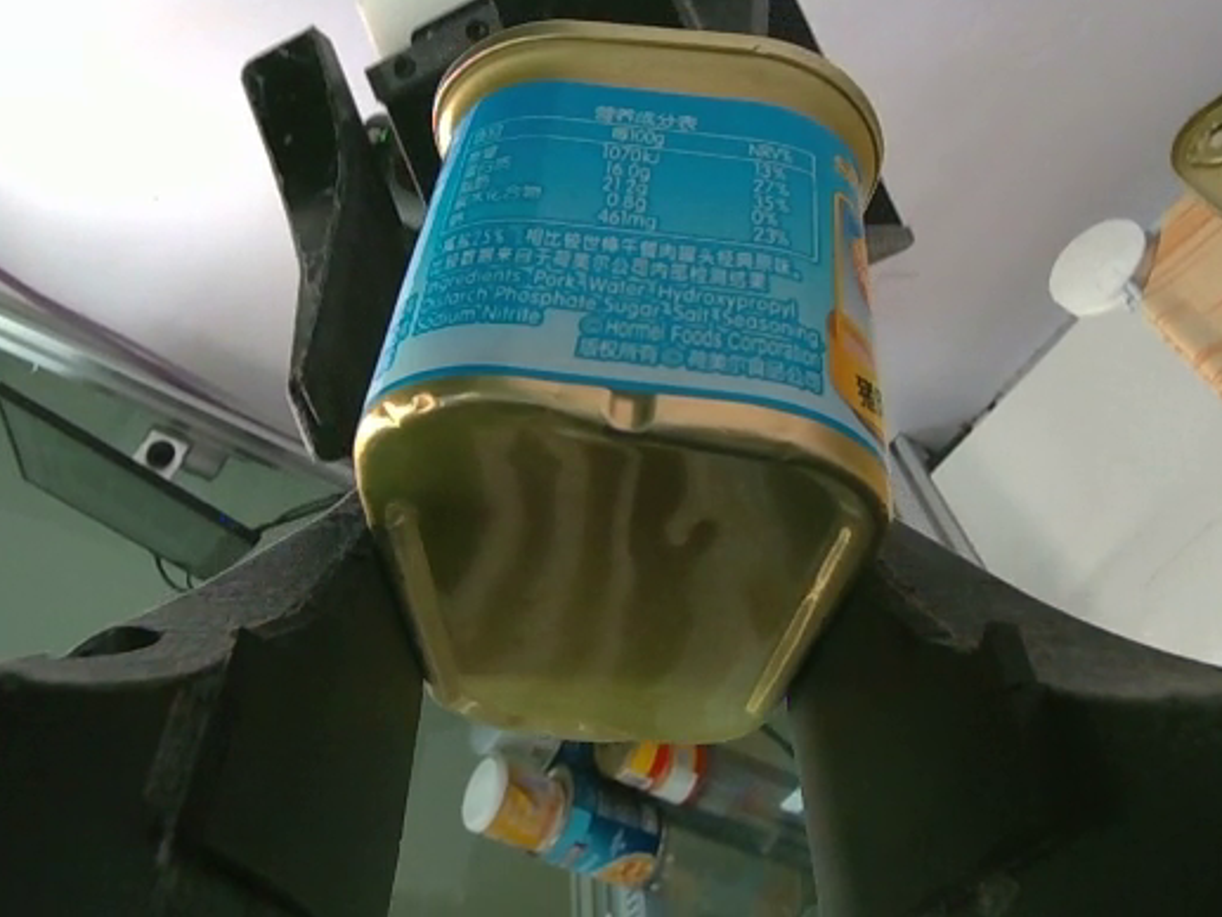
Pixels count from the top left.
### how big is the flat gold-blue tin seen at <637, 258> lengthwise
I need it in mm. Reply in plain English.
The estimate for the length of the flat gold-blue tin seen at <637, 258> is 88 millimeters.

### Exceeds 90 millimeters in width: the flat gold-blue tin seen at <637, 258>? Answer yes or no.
no

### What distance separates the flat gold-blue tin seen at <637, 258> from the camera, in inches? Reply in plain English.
The z-distance from the camera to the flat gold-blue tin seen at <637, 258> is 3 inches.

